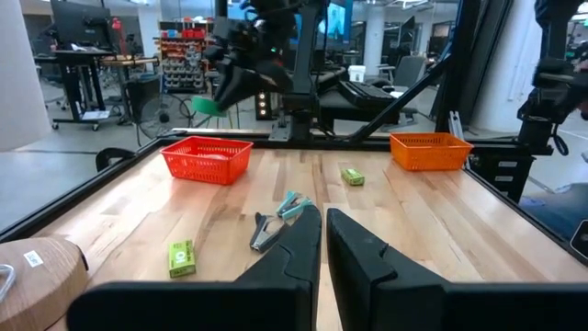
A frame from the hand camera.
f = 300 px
Question: how far is the yellow-green staple box at (x=182, y=258) in front of gripper along the direction its pointing
In centimetres, please.
Answer: About 18.8 cm

Question: What is the two-direction offset between the gripper axis and the yellow-green staple box at (x=182, y=258)? In centimetres, please.
Answer: Left by 14.2 cm, down by 15.9 cm

